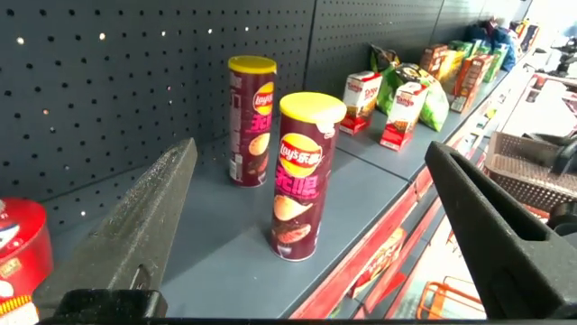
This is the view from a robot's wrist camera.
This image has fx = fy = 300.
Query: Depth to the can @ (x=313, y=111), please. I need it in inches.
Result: about 12.6 in
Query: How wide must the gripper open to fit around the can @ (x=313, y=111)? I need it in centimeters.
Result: about 6.6 cm
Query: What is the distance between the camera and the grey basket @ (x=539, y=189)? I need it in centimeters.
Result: about 77.3 cm
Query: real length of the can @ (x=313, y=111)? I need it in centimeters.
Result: about 21.7 cm
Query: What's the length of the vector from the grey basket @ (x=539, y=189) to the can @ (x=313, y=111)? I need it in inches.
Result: about 31.3 in
